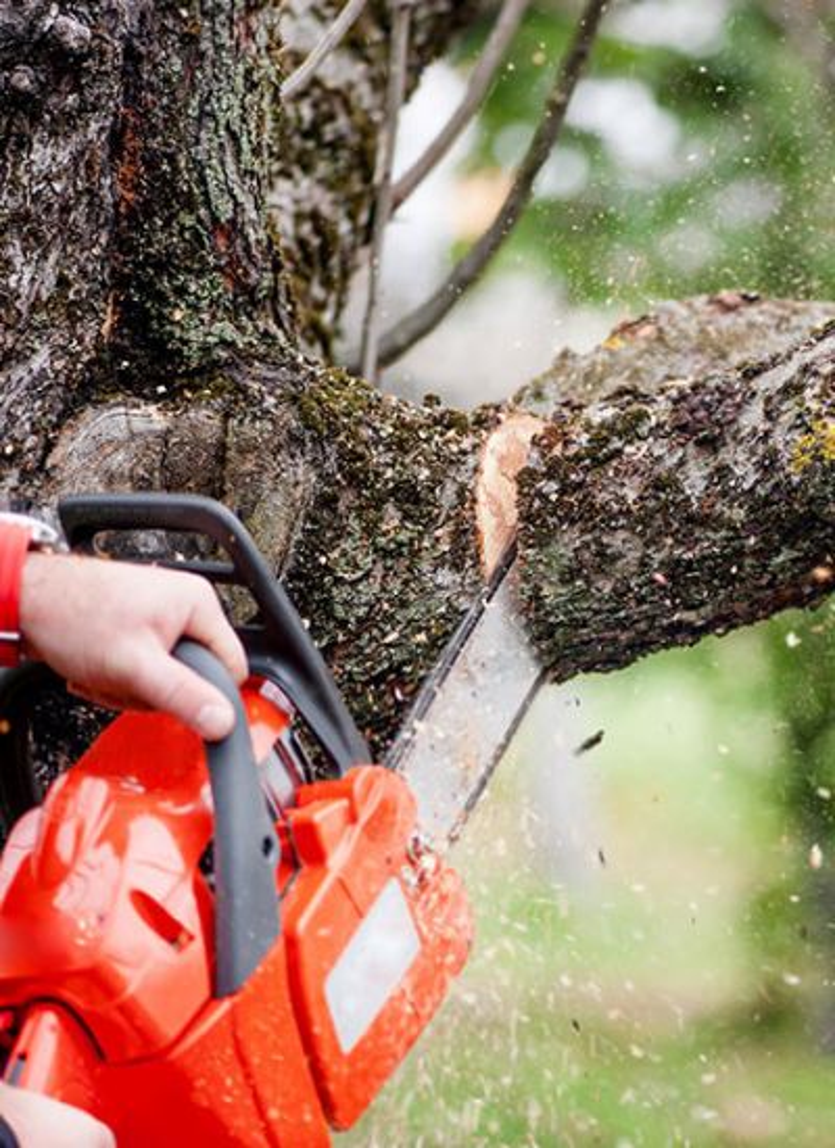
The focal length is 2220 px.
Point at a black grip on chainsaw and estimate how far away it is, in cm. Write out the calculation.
Position in the image: (236, 842)
Edges: (211, 654), (249, 975)
Span in pixels = sqrt((249 - 211)^2 + (975 - 654)^2) = 323 px
True span: about 13.2 cm
Depth = focal length * true span / span in pixels = 2220 * 13.2 / 323 = 90.7 cm
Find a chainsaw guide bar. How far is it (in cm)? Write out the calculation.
Position in the image: (468, 710)
Edges: (424, 838), (514, 547)
Span in pixels = sqrt((514 - 424)^2 + (838 - 547)^2) = 305 px
True span: about 16.8 cm
Depth = focal length * true span / span in pixels = 2220 * 16.8 / 305 = 122.3 cm
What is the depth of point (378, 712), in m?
1.235
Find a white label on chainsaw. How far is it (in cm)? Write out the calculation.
Position in the image: (372, 965)
Edges: (341, 1046), (401, 890)
Span in pixels = sqrt((401 - 341)^2 + (1046 - 890)^2) = 167 px
True span: about 7.2 cm
Depth = focal length * true span / span in pixels = 2220 * 7.2 / 167 = 95.7 cm
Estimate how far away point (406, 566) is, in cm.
124.4
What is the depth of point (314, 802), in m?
0.963
